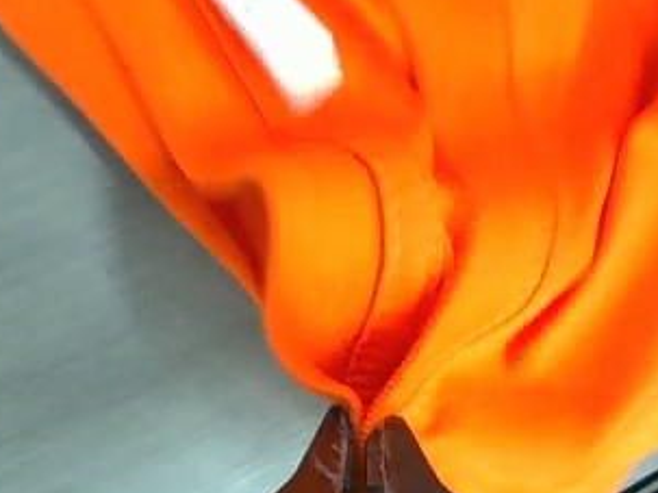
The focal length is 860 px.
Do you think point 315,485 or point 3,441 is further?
point 3,441

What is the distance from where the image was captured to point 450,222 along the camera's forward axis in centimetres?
18.2

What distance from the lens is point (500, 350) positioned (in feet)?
0.647

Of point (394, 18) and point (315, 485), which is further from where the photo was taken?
point (394, 18)

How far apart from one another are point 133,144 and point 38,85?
19 mm

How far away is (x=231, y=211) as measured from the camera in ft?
0.555

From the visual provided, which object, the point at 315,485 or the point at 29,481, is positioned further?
the point at 29,481

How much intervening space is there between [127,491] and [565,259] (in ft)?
0.363

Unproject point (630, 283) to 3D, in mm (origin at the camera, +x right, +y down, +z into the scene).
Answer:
(74, 9, 204)

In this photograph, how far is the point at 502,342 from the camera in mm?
196

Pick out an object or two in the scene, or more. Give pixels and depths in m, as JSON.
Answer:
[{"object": "orange t-shirt", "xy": [407, 218], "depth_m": 0.175}]

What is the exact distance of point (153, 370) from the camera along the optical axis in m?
0.175

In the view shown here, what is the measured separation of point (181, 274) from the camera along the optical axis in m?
0.173

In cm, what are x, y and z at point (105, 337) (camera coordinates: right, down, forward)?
(-4.4, 1.8, 17.0)

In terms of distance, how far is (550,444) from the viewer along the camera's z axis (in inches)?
7.85

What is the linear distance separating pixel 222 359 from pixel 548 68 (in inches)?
3.77

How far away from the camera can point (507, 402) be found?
0.653ft

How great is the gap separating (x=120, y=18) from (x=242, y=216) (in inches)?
1.63
